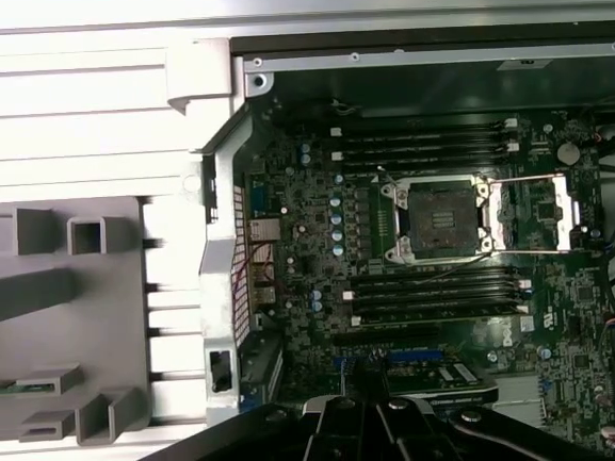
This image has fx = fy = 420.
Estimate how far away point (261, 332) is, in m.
0.336
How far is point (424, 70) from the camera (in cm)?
23.6
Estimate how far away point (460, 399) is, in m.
0.293
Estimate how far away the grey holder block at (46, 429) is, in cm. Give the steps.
Physical size ≈ 2.2 cm
Edges: (45, 412), (47, 440)
Apparent size = √((47 - 45)² + (440 - 412)²) = 28 px
Distance = focal length · physical size / apparent size = 420 · 2.2 / 28 = 33.0 cm
